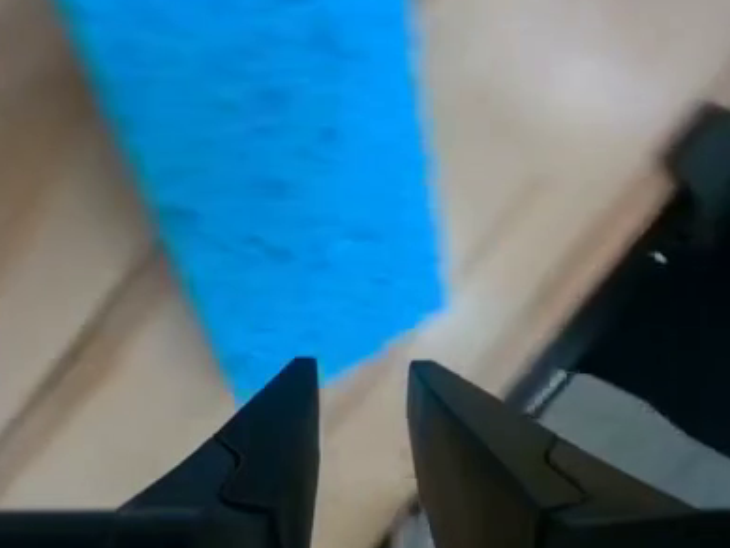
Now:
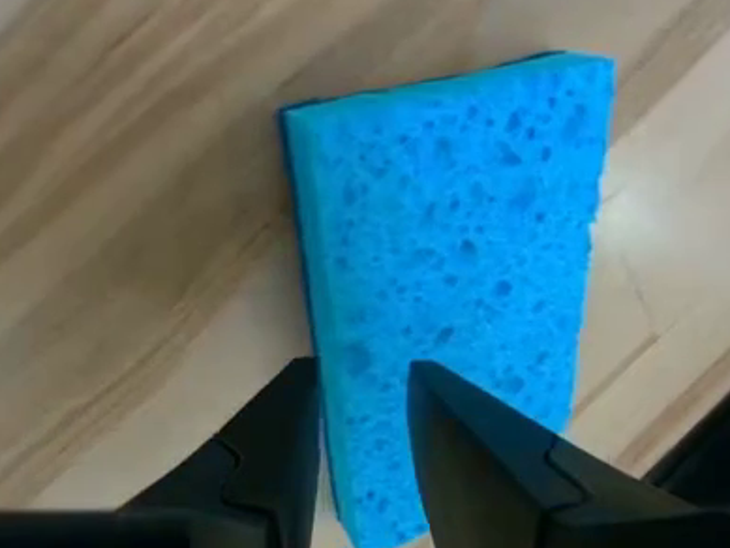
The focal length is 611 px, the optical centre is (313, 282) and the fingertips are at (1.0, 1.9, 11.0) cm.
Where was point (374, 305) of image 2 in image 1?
[194, 164]
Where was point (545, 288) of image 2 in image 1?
[382, 135]
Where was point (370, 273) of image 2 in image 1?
[179, 131]
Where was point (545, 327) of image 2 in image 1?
[395, 175]
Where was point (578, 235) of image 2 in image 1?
[409, 74]
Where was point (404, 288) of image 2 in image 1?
[221, 144]
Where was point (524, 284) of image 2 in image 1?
[358, 132]
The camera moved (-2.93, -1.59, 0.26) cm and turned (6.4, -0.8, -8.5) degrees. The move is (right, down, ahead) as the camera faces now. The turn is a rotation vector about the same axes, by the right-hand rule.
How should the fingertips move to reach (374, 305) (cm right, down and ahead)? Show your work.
Same point in image 1: (194, 164)
Lens distortion: small
Without the rotation = (194, 164) rotated by (-6.4, 0.8, 8.5) degrees = (218, 218)
Shift in x = 218 - 374 = -156 px
Pixels from centre = 218 - 313 = -95 px
Depth = (focal length × move right - pixels from centre × move ahead) / shift = (611 × (-2.93) - (-95) × 0.26) / (-156) = (-1790.23 - (-24.7)) / (-156) = -1765.53 / (-156) = 11.3 cm
Right of the camera = (x - centre x) × depth / focal length = (374 - 313) × 11.3 / 611 = 1.1 cm
Down from the camera = (y - centre y) × depth / focal length = (305 - 282) × 11.3 / 611 = 0.4 cm
From the fingertips = (right, down, depth) - fingertips = (1.1, 0.4, 11.3) - (1.0, 1.9, 11.0) = (0.1, -1.5, 0.3) cm
Would the fingertips close on that exact spot? maybe
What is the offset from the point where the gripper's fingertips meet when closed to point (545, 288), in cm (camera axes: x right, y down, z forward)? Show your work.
Same point in image 1: (382, 135)
Lens distortion: small
Without the rotation = (382, 135) rotated by (-6.4, 0.8, 8.5) degrees = (405, 217)
Shift in x = 405 - 545 = -140 px
Pixels from centre = 405 - 313 = 92 px
Depth = (focal length × move right - pixels from centre × move ahead) / shift = (611 × (-2.93) - 92 × 0.26) / (-140) = (-1790.23 - 23.92) / (-140) = -1814.15 / (-140) = 13.0 cm
Right of the camera = (x - centre x) × depth / focal length = (545 - 313) × 13.0 / 611 = 4.9 cm
Down from the camera = (y - centre y) × depth / focal length = (288 - 282) × 13.0 / 611 = 0.1 cm
From the fingertips = (right, down, depth) - fingertips = (4.9, 0.1, 13.0) - (1.0, 1.9, 11.0) = (3.9, -1.8, 2.0) cm
Would the fingertips close on that exact spot? no
